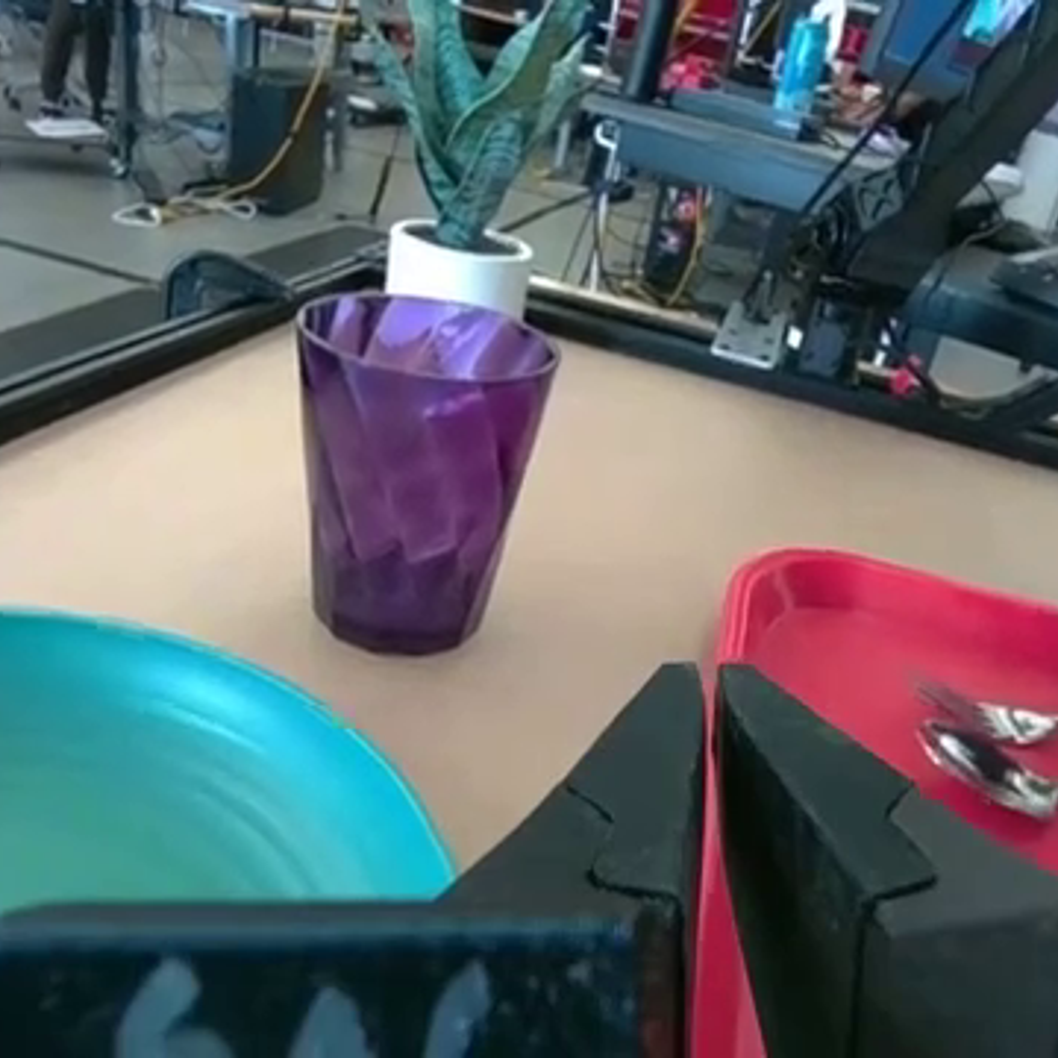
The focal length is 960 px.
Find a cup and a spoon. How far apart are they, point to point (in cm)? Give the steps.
Cup: at (459, 383), depth: about 31.2 cm
Spoon: at (962, 753), depth: about 36.4 cm
Gap across the image: about 22.7 cm
Depth gap = 36.4 - 31.2 = 5.2 cm
Straight-line distance = sqrt(gap across the image^2 + depth gap^2) = sqrt(22.7^2 + 5.2^2) = 23.3 cm
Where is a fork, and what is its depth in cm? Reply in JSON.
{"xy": [1015, 724], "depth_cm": 39.7}
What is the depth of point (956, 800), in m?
0.350
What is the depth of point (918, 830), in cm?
6.7
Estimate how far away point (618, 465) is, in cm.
56.6
